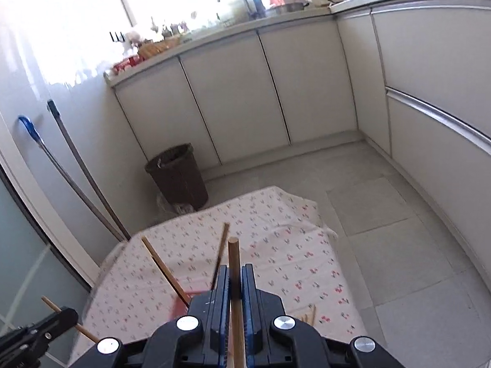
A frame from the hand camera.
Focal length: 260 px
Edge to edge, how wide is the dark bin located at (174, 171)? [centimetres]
21.5
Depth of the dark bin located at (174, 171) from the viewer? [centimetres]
113.2
